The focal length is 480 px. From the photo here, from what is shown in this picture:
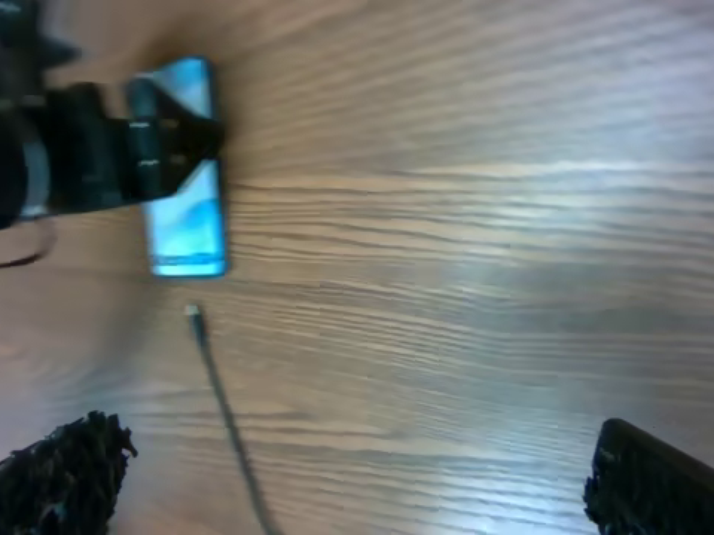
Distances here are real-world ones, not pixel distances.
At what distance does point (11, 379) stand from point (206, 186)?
38.4 cm

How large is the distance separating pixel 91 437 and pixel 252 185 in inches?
10.75

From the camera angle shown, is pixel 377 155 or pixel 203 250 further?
pixel 203 250

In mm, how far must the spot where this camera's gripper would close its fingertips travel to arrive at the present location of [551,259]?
193

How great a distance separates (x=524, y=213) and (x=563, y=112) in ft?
0.178

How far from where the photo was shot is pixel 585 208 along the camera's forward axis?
0.799 feet

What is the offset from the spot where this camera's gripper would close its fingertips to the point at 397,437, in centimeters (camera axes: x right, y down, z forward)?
(2.5, 7.5, 21.6)

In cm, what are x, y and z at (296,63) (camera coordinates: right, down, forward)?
(-3.9, -13.3, 31.2)

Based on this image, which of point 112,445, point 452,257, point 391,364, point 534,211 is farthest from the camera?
point 391,364

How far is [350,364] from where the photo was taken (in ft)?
1.055

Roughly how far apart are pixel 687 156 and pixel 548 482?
18.6 centimetres

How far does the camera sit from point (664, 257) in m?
0.230

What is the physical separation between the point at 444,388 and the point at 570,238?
0.376 ft

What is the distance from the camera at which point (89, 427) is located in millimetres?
85

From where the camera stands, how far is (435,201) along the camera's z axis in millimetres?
280

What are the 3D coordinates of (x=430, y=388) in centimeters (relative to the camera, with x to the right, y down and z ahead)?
(4.5, 7.4, 29.6)

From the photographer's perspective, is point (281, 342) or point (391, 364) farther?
point (281, 342)

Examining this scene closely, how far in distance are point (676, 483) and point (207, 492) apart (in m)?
0.406

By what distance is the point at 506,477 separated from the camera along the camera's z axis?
28.1 cm

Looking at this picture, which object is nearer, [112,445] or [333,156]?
[112,445]

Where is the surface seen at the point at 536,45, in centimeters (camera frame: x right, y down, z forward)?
(9.2, -11.4, 24.5)

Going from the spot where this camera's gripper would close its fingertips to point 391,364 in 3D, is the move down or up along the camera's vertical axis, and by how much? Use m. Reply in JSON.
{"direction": "down", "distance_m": 0.027}

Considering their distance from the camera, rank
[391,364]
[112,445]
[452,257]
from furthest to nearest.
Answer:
1. [391,364]
2. [452,257]
3. [112,445]

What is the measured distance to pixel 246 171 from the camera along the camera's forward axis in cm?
34.2

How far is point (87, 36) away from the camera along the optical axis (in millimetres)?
404

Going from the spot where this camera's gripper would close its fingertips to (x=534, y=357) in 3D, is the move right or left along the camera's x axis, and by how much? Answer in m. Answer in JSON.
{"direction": "right", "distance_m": 0.097}

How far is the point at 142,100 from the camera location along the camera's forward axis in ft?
0.892
